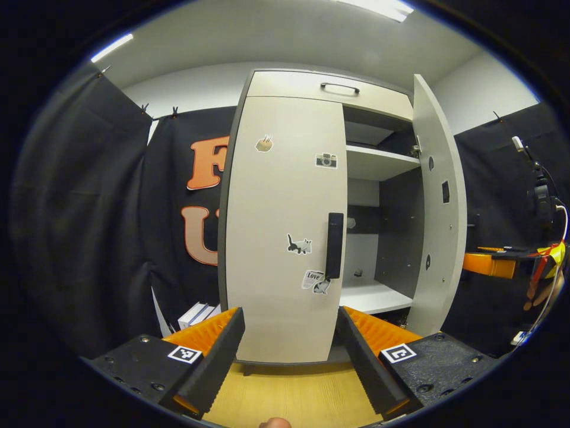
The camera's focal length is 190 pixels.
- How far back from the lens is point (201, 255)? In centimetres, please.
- It's about 82.5 centimetres away.
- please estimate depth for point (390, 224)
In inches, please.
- It's 22.6 inches away.
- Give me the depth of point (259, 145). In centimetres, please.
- Close to 38.6 centimetres.
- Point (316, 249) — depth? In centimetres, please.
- Its depth is about 37.6 centimetres.
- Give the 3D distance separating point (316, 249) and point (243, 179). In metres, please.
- About 0.220 metres apart.
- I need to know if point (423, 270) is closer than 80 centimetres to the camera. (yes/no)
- Yes.
